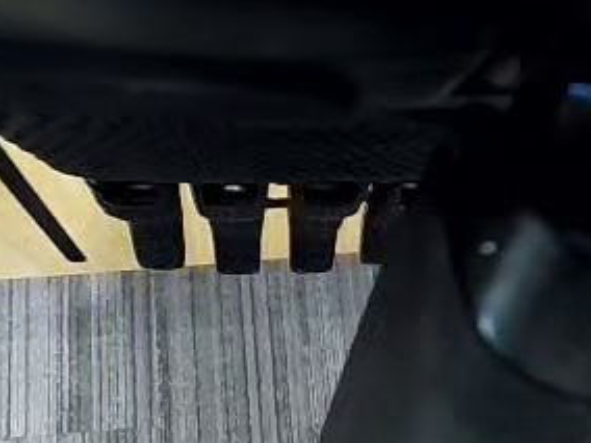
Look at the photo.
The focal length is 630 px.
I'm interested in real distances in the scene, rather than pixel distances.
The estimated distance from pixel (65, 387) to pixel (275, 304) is 22.5 cm.
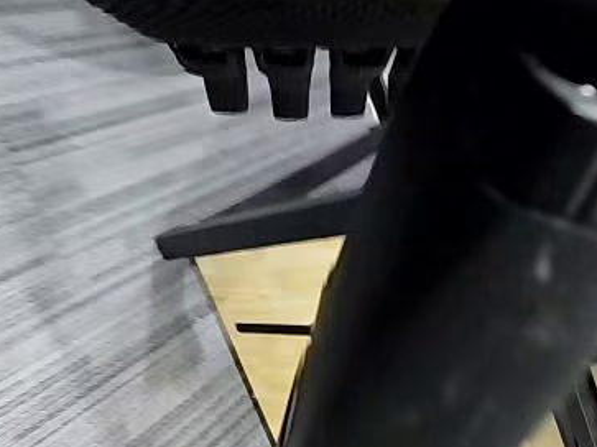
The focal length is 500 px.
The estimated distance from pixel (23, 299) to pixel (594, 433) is 63.2 cm.
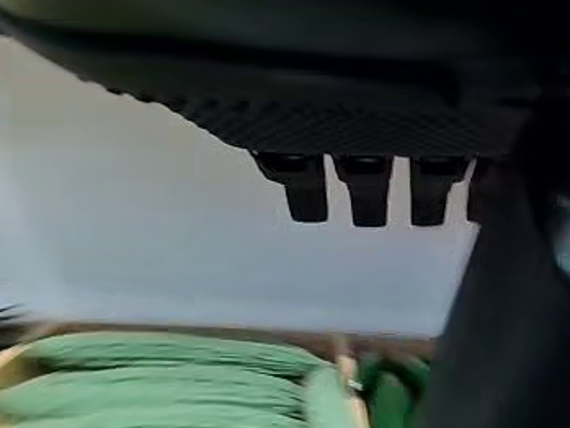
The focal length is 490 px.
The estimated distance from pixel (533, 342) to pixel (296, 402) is 53.6 cm.
